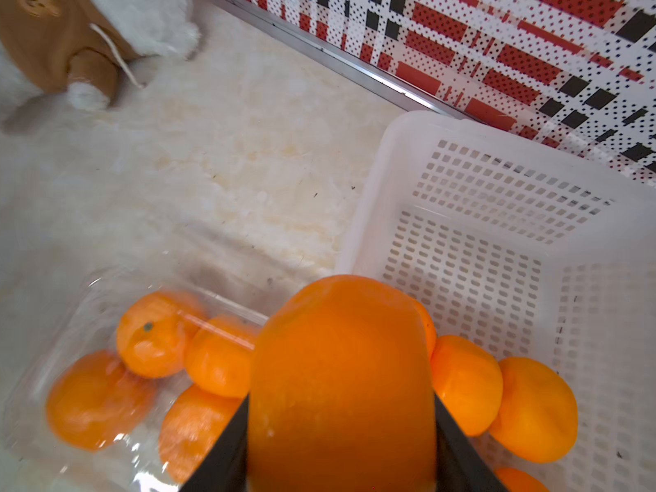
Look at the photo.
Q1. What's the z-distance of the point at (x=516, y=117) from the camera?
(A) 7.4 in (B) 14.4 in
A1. B

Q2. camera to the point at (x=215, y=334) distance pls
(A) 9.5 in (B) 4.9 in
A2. A

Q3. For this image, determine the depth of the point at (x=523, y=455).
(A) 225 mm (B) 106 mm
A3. A

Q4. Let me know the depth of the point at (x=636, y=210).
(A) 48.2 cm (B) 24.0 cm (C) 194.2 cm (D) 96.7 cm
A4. B

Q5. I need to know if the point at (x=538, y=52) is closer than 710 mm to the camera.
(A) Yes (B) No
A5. A

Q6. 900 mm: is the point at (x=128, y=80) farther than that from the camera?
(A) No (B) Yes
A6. A

